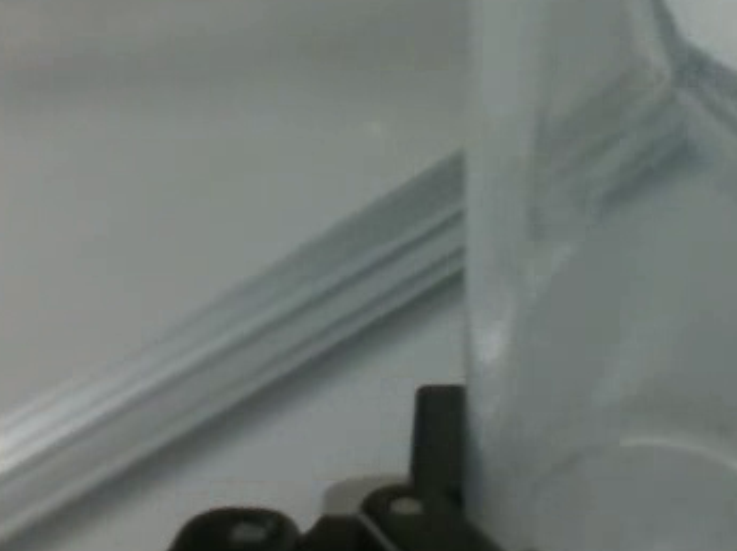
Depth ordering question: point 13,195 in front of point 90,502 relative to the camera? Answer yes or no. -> no
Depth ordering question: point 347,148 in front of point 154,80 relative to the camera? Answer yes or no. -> yes
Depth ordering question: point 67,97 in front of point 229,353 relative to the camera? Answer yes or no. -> no
